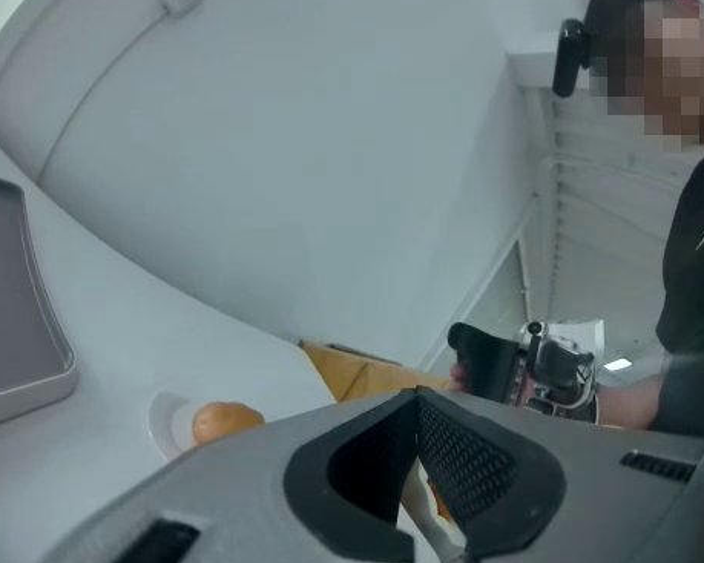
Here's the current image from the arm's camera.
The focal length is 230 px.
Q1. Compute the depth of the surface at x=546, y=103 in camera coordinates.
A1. ~0.847m

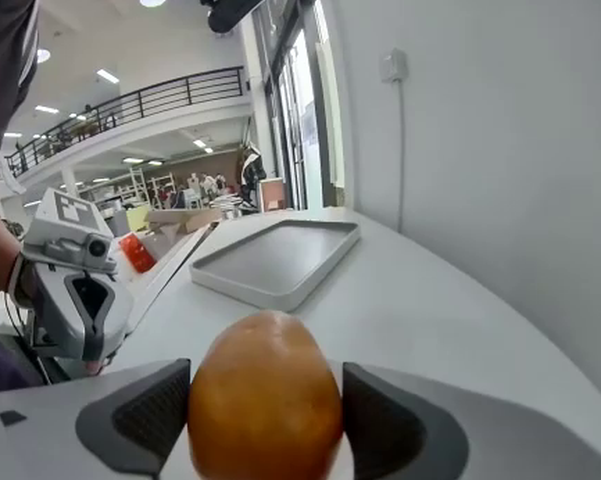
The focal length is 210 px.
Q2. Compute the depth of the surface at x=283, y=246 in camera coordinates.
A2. ~0.510m

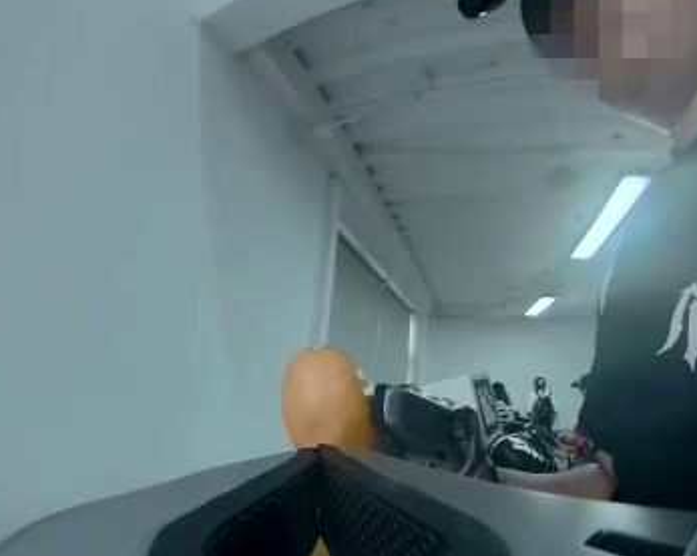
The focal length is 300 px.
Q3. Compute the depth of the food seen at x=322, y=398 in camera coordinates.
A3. ~0.169m

